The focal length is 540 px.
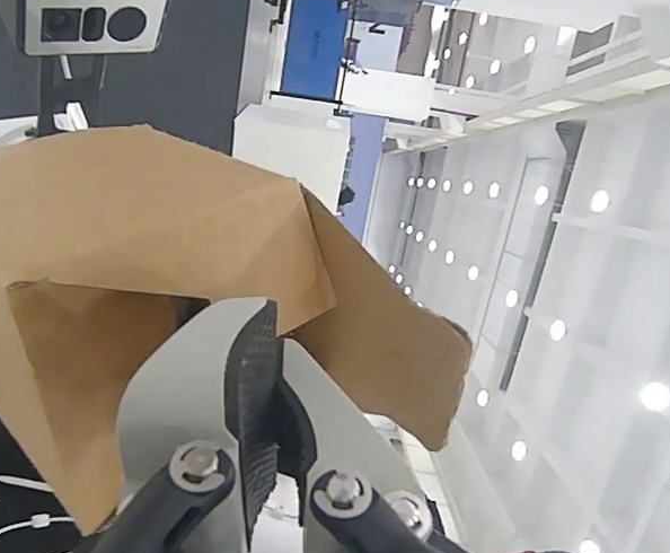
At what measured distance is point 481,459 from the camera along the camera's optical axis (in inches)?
256.80

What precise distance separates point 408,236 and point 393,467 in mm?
8051

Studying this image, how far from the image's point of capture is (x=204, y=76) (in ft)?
3.687

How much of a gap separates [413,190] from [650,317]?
3834 millimetres

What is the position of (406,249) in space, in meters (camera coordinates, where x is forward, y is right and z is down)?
(8.056, 1.020, -0.366)

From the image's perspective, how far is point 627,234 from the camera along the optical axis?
5488 mm

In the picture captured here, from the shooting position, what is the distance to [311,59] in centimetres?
645.9

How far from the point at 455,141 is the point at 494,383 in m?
3.546

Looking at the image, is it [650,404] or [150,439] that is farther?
[650,404]

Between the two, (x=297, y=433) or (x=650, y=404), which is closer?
(x=297, y=433)

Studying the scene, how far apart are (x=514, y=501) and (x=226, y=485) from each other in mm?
6527

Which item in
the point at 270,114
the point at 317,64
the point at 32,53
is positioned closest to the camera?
the point at 32,53

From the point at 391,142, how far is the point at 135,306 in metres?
8.129

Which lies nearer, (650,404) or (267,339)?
(267,339)

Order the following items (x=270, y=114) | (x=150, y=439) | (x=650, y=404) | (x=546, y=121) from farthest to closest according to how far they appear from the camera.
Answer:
1. (x=546, y=121)
2. (x=650, y=404)
3. (x=270, y=114)
4. (x=150, y=439)

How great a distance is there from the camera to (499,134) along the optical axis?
7.815m

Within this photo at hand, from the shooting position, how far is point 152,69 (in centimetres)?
111.3

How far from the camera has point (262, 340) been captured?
11.4 cm

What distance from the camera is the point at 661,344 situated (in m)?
4.829

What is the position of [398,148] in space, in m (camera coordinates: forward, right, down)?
(8.006, 0.878, -1.777)

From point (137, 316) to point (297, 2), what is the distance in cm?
689.7

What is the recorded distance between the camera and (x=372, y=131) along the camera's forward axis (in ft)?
23.966

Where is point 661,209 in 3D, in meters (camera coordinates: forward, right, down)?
(5.397, 3.028, -0.612)
